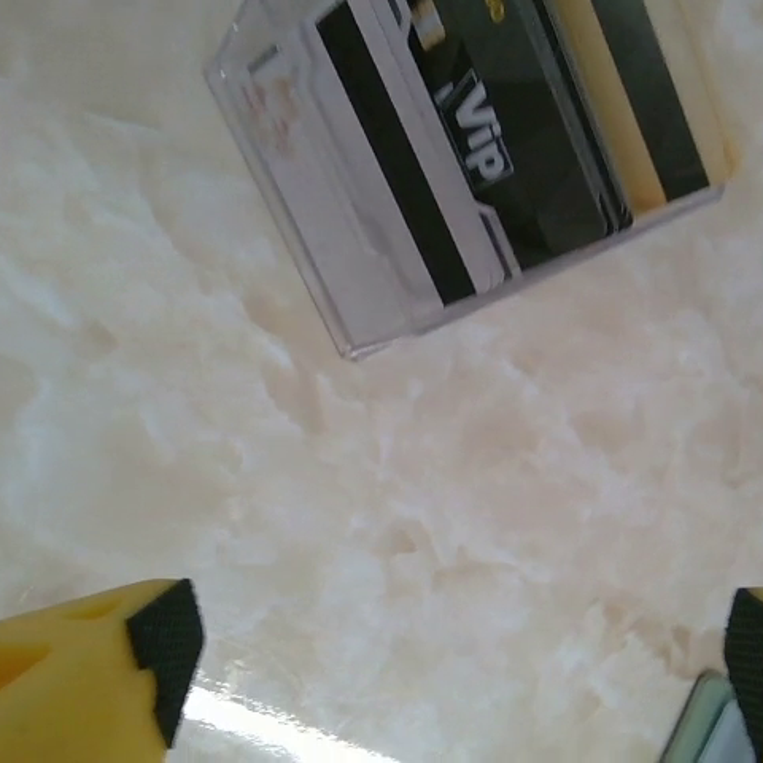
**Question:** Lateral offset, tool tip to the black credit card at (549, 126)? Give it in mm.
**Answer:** right: 23 mm

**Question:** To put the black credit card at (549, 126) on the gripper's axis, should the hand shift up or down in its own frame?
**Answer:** up

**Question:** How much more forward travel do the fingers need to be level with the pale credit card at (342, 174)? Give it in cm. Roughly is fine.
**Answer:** 13 cm

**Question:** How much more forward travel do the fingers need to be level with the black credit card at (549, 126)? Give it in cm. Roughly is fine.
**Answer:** 12 cm

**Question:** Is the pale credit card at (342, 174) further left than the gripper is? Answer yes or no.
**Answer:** yes

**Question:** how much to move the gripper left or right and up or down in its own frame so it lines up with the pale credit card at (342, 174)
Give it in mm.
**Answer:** left: 36 mm, up: 47 mm

